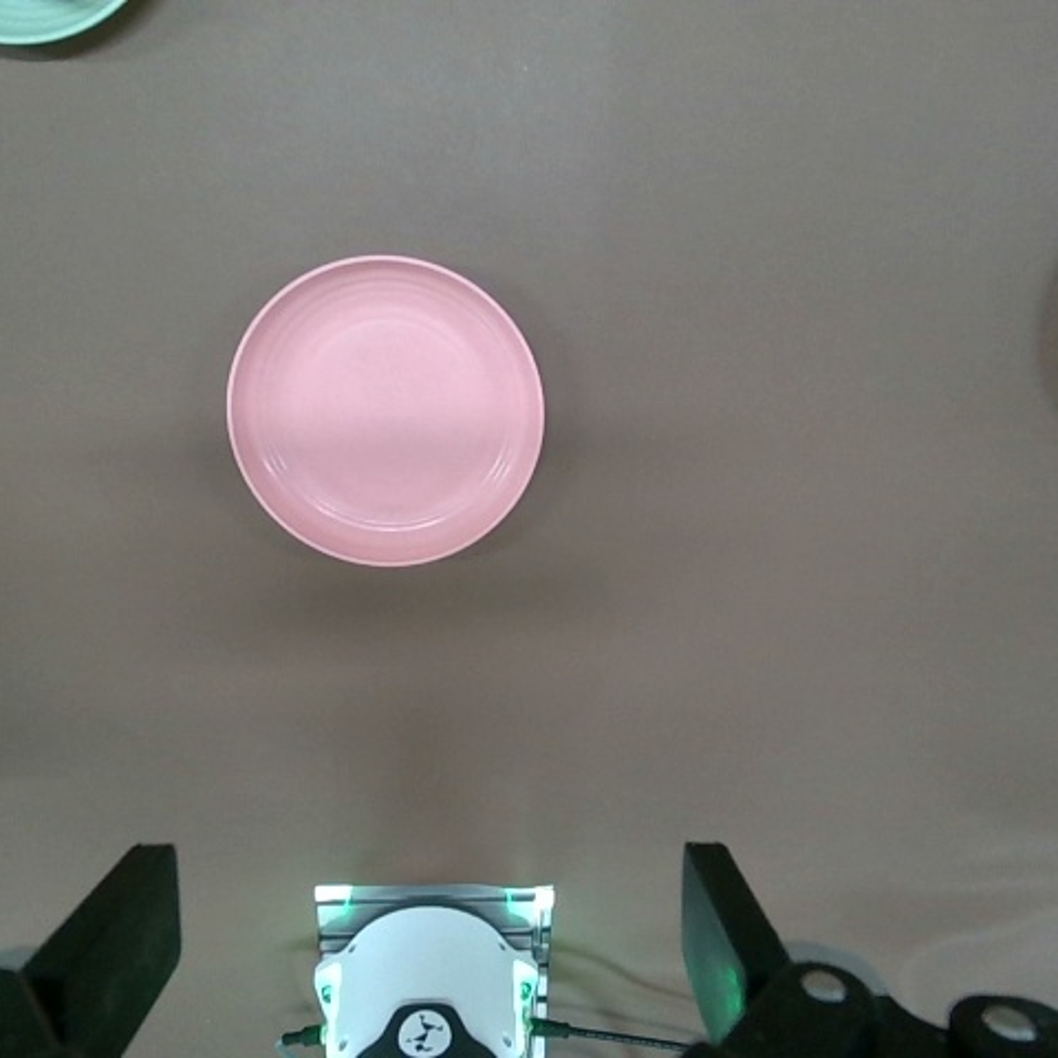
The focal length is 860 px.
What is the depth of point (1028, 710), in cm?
66.3
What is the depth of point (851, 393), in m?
0.570
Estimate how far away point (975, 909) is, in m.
0.732
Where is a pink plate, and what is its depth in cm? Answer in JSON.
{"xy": [384, 397], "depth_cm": 55.5}
